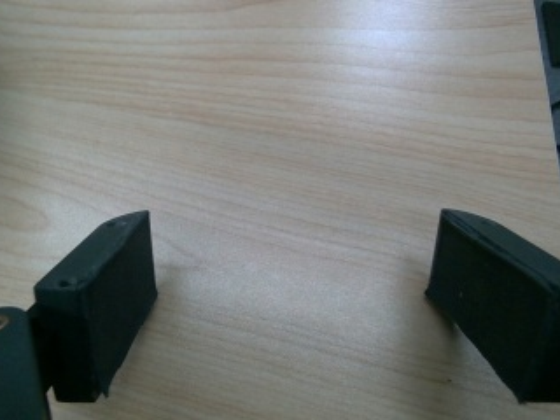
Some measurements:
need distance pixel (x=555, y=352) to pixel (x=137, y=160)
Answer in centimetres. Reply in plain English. My estimate is 11.8 centimeters.
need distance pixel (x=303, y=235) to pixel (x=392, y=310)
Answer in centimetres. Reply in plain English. My estimate is 3.2 centimeters.
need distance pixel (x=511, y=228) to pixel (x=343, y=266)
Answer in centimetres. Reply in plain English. My estimate is 5.2 centimeters.
